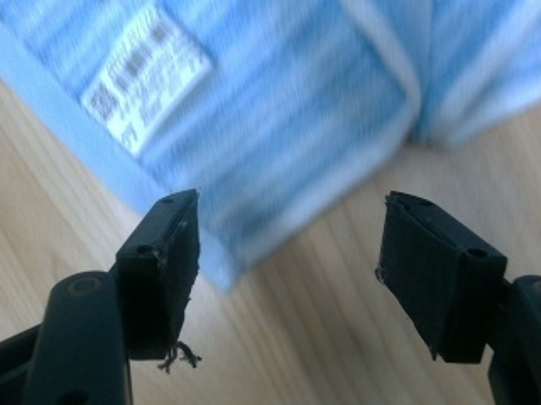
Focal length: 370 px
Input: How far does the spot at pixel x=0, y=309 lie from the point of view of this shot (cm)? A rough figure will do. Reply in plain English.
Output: The camera sees the spot at pixel x=0, y=309 at a depth of 13 centimeters.
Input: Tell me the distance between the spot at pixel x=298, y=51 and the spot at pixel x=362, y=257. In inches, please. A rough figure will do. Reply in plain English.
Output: The estimated distance from the spot at pixel x=362, y=257 to the spot at pixel x=298, y=51 is 3 inches.
